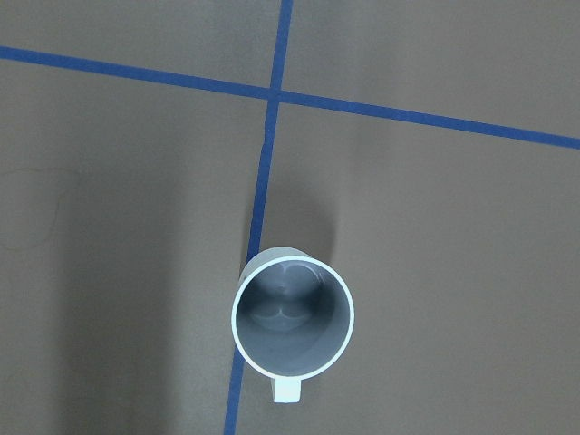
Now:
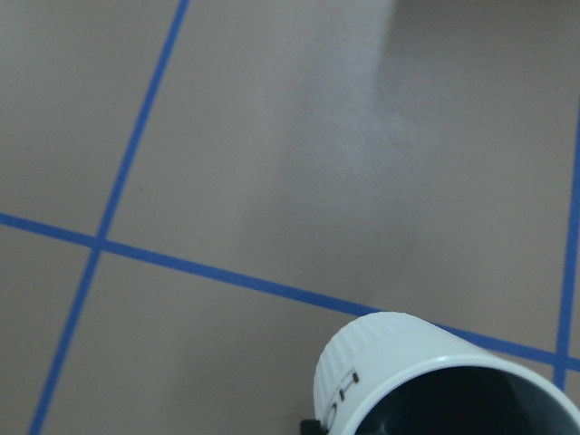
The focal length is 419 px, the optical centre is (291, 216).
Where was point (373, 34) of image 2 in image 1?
out of view
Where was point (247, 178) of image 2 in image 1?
out of view
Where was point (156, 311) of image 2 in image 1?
out of view
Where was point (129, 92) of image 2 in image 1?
out of view
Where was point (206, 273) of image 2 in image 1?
out of view
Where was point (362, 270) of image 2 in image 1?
[62, 17]
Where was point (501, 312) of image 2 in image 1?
[206, 49]
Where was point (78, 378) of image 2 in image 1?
out of view
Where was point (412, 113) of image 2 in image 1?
out of view
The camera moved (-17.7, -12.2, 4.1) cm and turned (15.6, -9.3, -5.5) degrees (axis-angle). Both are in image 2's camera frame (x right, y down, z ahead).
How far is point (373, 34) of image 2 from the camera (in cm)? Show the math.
In image 1: out of view, so can't triangulate
Depth ~ 41.0 cm
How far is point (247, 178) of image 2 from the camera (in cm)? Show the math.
In image 1: out of view, so can't triangulate
Depth ~ 38.4 cm
